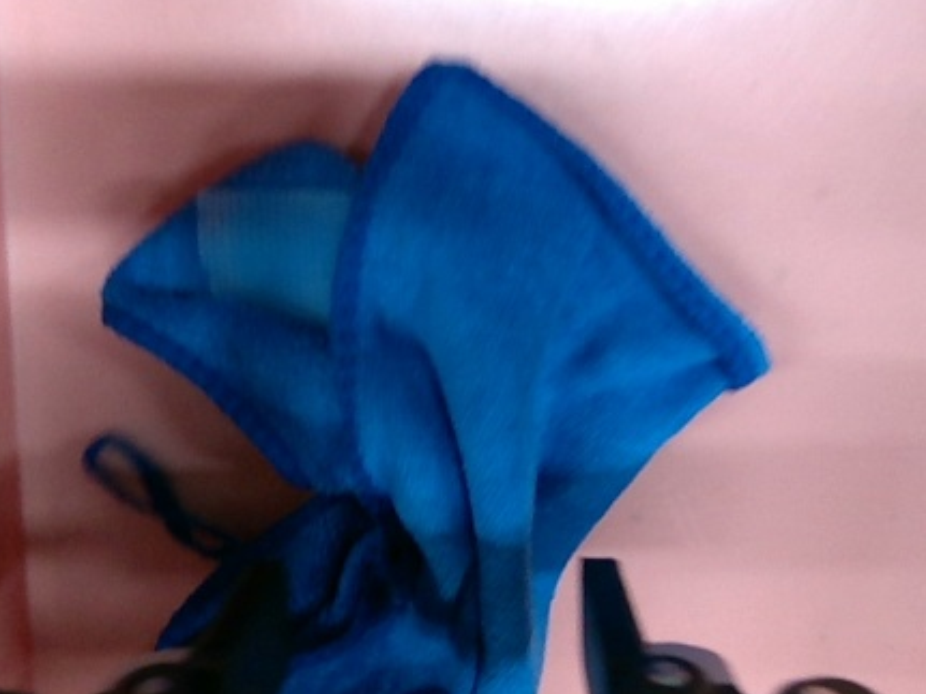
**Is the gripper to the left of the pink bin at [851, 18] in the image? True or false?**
True.

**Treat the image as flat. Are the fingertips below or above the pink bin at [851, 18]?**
Below.

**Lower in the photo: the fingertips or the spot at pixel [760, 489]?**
The fingertips.

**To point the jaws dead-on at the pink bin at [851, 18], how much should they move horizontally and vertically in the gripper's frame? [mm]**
Right 87 mm, then up 116 mm.

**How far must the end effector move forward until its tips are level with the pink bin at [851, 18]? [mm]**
Approximately 20 mm.

